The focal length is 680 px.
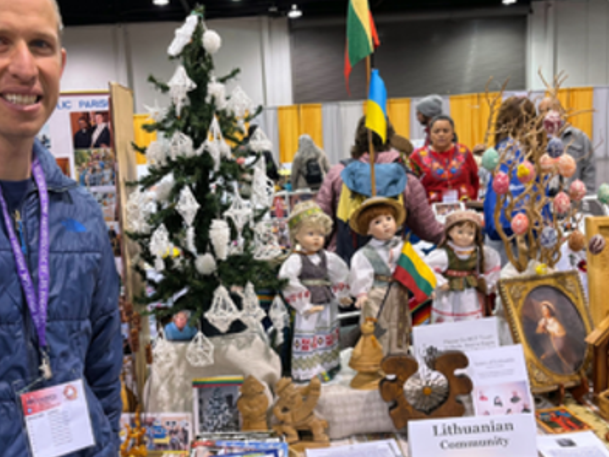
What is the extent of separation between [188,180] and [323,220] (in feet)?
1.64

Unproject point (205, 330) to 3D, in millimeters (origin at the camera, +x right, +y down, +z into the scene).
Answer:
(-329, 340, 2206)

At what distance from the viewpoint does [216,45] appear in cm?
206

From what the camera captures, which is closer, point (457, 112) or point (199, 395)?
point (199, 395)

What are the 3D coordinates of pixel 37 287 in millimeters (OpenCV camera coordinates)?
(-394, 87, 978)

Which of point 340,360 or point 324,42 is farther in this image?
point 324,42

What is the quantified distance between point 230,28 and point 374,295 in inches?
552

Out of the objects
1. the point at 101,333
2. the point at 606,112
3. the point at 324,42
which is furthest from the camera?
the point at 324,42

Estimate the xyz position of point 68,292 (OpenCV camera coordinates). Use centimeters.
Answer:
(-36, 10, 101)

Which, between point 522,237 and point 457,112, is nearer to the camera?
point 522,237

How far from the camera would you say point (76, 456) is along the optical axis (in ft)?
3.24

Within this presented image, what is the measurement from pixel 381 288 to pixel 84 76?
1419 cm

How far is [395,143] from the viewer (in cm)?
382

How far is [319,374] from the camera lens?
2.19m

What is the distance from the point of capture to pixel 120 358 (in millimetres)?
1199

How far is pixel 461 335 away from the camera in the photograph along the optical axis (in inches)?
79.1

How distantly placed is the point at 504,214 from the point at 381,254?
0.56 m

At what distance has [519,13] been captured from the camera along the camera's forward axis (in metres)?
15.8

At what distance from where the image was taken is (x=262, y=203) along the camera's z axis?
212 centimetres

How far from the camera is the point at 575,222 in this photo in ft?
8.09

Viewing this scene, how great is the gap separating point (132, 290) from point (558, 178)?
5.01ft

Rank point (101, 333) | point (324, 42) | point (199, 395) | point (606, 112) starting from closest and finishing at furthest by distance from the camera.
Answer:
point (101, 333), point (199, 395), point (606, 112), point (324, 42)

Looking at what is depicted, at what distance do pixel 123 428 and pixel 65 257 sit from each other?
107 cm
